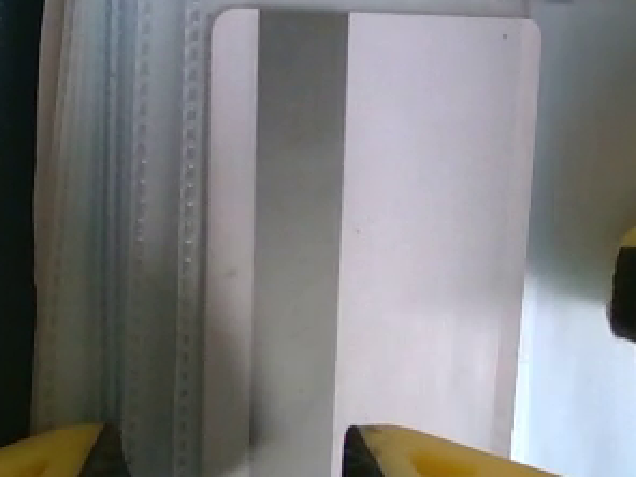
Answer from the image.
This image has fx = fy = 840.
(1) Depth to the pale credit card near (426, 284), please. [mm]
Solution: Approximately 115mm
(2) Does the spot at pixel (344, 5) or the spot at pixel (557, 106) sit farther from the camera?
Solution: The spot at pixel (557, 106)
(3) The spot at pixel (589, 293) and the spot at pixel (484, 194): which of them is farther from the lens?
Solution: The spot at pixel (589, 293)
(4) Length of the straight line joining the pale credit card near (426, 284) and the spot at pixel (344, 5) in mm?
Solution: Approximately 39mm
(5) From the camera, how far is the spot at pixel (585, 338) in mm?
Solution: Approximately 142mm
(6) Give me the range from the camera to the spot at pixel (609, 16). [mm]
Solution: Approximately 133mm
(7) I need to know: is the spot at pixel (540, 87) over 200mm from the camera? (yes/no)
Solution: No
